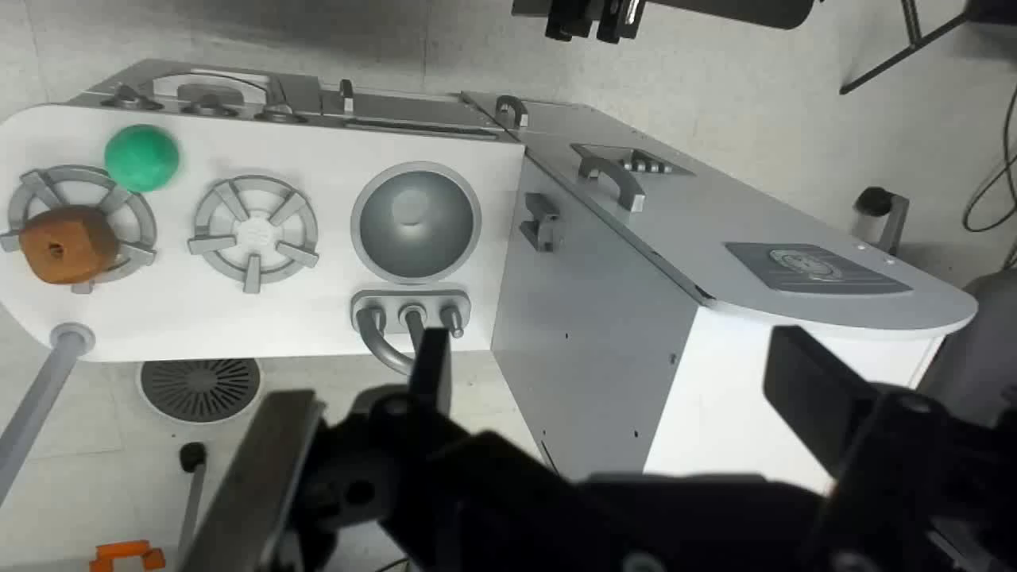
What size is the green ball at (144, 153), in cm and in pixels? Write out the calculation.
True size ≈ 6.5 cm
Opposite edges: (116, 182), (166, 133)
Apparent size = √((166 - 116)² + (182 - 133)²) = 70 px
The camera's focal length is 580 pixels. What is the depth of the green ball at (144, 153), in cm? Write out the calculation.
Depth = focal length × true size / apparent size = 580 × 6.5 / 70 = 53.9 cm
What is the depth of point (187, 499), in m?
1.35
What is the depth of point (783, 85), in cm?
125.8
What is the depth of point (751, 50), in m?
1.20
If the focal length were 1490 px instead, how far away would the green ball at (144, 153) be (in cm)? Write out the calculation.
Depth = focal length × true size / apparent size = 1490 × 6.5 / 70 = 138.4 cm
